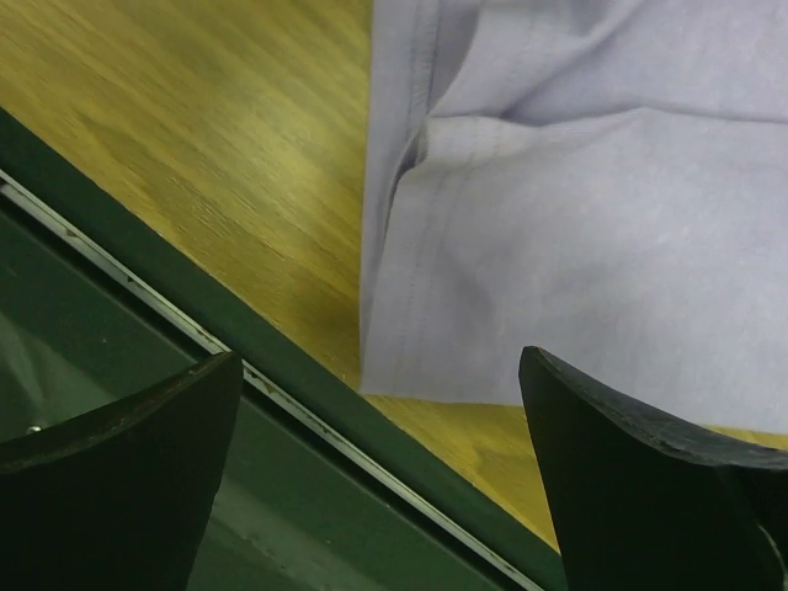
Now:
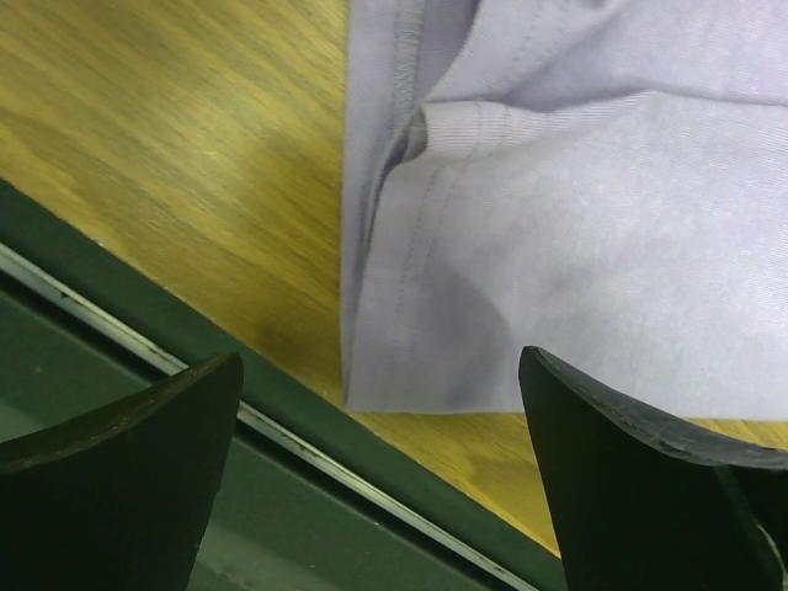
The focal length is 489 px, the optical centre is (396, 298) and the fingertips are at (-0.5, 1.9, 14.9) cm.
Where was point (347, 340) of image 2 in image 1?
[364, 329]
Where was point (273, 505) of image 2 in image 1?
[296, 481]
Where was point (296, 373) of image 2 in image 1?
[319, 357]
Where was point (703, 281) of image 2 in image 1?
[703, 289]
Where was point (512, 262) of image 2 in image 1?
[516, 264]
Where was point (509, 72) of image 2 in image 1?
[503, 91]
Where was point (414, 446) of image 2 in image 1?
[424, 433]
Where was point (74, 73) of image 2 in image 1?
[148, 92]
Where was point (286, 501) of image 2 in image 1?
[308, 478]
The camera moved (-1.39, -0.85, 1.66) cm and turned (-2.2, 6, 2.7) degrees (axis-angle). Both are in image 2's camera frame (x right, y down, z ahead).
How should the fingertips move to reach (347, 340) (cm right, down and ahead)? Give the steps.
In image 1: (364, 329)
Lens distortion: small
Corrected for the turn = (364, 329) rotated by (2.2, -6, -2.7) degrees = (313, 313)
Disparity in x = 313 - 347 = -34 px
Pixels from centre = 313 - 396 = -83 px
Depth = (focal length · move right - pixels from centre · move ahead) / disparity = (489 · (-1.39) - (-83) · 1.66) / (-34) = (-679.71 - (-137.78)) / (-34) = -541.93 / (-34) = 15.9 cm
Right of the camera = (x - centre x) · depth / focal length = (347 - 396) · 15.9 / 489 = -1.6 cm
Down from the camera = (y - centre y) · depth / focal length = (340 - 298) · 15.9 / 489 = 1.4 cm
Offset = (right, down, depth) - fingertips = (-1.6, 1.4, 15.9) - (-0.5, 1.9, 14.9) = (-1.1, -0.5, 1.0) cm
Is that point where the fingertips would close? maybe
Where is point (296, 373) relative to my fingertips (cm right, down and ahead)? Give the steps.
In image 1: (319, 357)
Lens distortion: small
Corrected for the turn = (319, 357) rotated by (2.2, -6, -2.7) degrees = (268, 344)
Disparity in y = 344 - 373 = -29 px
Pixels from centre = 344 - 298 = 46 px
Depth = (focal length · move down - pixels from centre · move ahead) / disparity = (489 · (-0.85) - 46 · 1.66) / (-29) = (-415.65 - 76.36) / (-29) = -492.01 / (-29) = 17.0 cm
Right of the camera = (x - centre x) · depth / focal length = (296 - 396) · 17.0 / 489 = -3.5 cm
Down from the camera = (y - centre y) · depth / focal length = (373 - 298) · 17.0 / 489 = 2.6 cm
Offset = (right, down, depth) - fingertips = (-3.5, 2.6, 17.0) - (-0.5, 1.9, 14.9) = (-3.0, 0.7, 2.1) cm
Is that point where the fingertips would close? no
